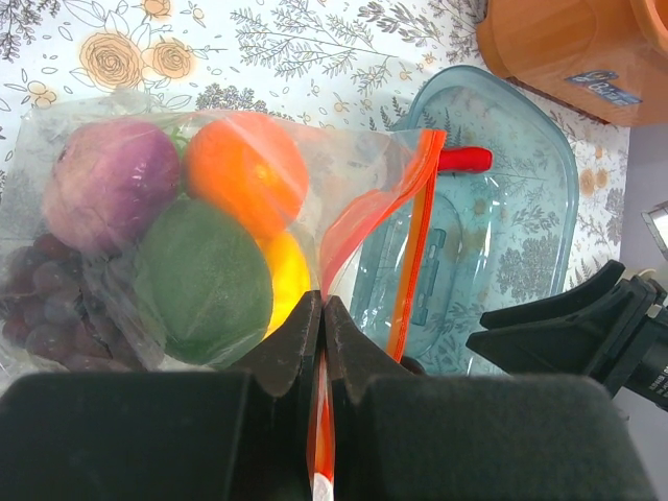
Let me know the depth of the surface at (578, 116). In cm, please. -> 57.1 cm.
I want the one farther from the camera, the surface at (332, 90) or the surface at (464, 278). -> The surface at (464, 278).
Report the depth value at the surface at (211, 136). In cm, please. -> 21.9 cm.
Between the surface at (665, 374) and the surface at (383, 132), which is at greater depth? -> The surface at (383, 132).
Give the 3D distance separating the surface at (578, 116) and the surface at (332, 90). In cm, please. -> 40.6 cm.
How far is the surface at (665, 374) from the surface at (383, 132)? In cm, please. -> 29.2 cm.
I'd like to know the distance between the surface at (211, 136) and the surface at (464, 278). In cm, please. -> 34.6 cm.
